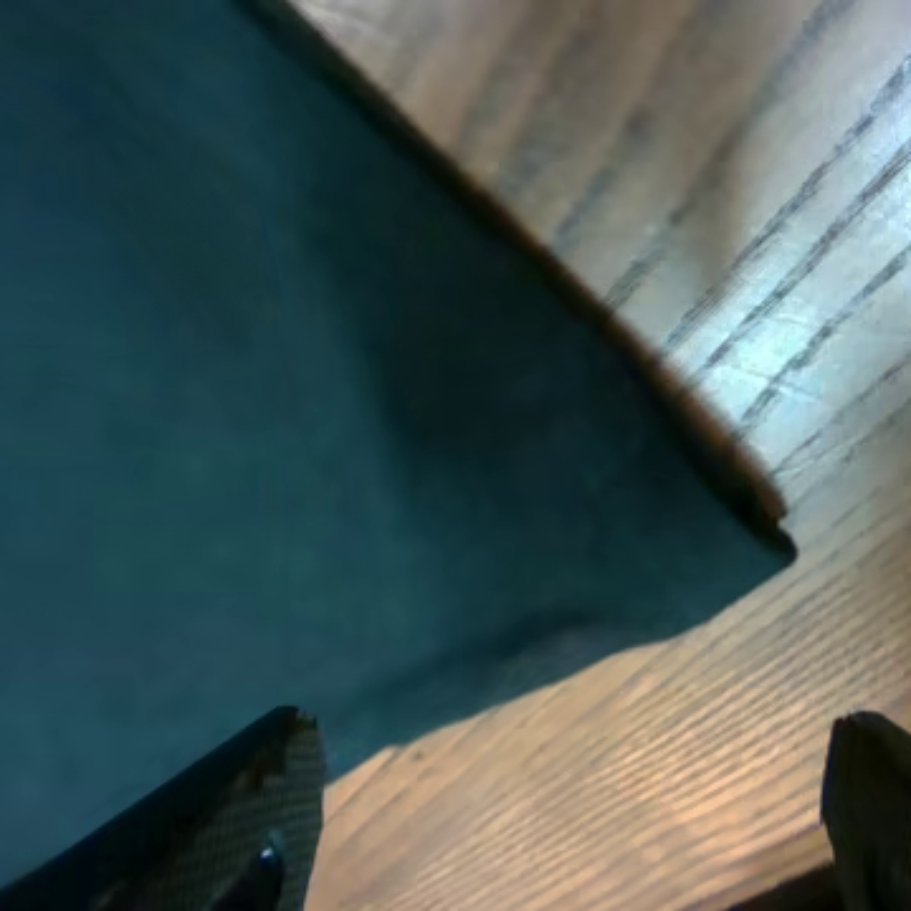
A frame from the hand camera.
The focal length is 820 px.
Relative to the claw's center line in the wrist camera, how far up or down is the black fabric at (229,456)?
up 1.3 cm
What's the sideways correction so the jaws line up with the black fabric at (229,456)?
left 5.8 cm
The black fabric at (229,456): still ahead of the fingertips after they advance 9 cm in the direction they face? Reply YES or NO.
NO
